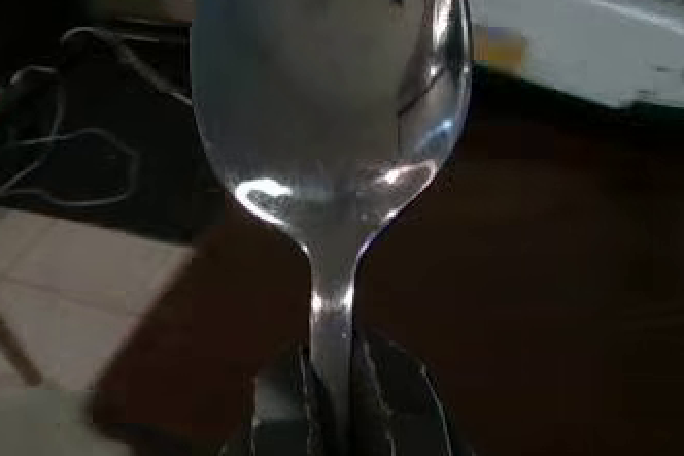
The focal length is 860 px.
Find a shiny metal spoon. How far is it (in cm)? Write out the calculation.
Position in the image: (332, 40)
Edge pixels: (196, 108), (466, 108)
Size in pixels = 466 - 196 = 270 px
Real size ≈ 3.9 cm
Depth = focal length × real size / size in pixels = 860 × 3.9 / 270 = 12.4 cm
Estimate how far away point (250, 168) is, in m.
0.123
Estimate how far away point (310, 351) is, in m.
0.109
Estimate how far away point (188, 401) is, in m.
0.315
